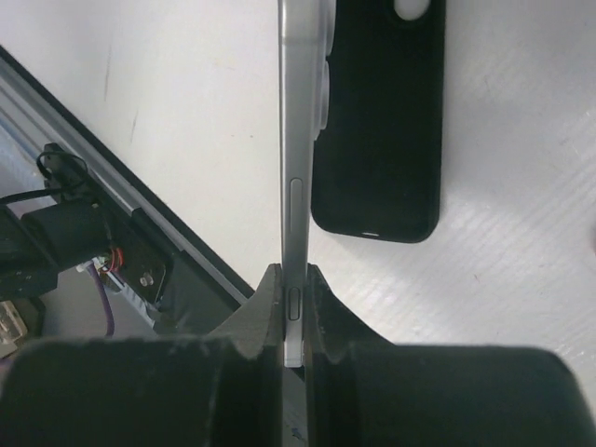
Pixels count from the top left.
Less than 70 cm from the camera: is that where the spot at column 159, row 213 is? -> yes
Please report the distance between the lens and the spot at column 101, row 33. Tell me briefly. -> 29.0 cm from the camera.
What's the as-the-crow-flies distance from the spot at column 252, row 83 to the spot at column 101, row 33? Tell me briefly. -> Close to 15.8 cm.
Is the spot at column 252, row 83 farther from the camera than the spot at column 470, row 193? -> yes
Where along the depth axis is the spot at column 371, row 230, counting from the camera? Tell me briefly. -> 21.8 cm.
